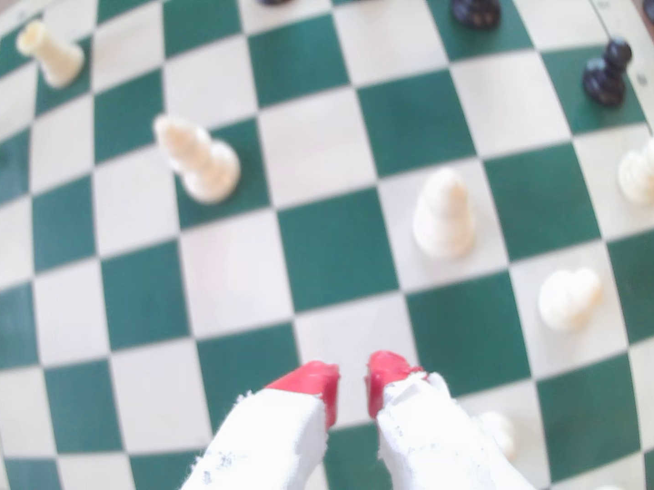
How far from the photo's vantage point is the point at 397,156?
0.191 meters

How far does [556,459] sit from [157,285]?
153mm

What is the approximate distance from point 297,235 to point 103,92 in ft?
0.369

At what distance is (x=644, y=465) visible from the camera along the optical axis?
150 mm

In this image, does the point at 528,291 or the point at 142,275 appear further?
the point at 142,275

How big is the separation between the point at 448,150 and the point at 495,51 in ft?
0.153

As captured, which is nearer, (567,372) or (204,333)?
(567,372)

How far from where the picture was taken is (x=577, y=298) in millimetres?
146

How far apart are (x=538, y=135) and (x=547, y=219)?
0.031m

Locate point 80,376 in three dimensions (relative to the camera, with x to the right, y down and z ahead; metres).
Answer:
(-0.095, 0.051, 0.193)

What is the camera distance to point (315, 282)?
187mm

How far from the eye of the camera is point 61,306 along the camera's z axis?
20.1cm

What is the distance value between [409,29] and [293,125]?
6.0 centimetres

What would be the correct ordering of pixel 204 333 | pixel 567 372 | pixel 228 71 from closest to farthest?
1. pixel 567 372
2. pixel 204 333
3. pixel 228 71

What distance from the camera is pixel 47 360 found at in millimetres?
197

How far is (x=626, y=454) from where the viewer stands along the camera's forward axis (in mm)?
153

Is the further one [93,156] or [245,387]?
[93,156]

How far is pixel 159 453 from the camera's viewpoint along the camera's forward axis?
0.593ft

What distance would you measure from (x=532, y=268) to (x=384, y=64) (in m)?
0.091

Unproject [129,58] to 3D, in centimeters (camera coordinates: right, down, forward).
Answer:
(-8.7, -8.3, 22.1)

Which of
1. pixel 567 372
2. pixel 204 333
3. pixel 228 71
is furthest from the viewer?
pixel 228 71

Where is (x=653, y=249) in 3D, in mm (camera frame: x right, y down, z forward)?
(116, 1, 167)

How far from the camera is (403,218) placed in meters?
0.186
